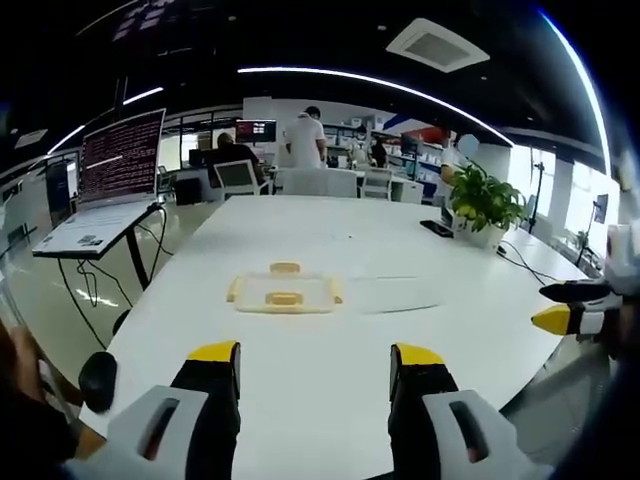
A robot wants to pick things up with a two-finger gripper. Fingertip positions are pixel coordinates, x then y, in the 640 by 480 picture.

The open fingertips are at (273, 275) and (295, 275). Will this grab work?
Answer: No

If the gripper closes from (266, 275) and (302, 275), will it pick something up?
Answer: Yes

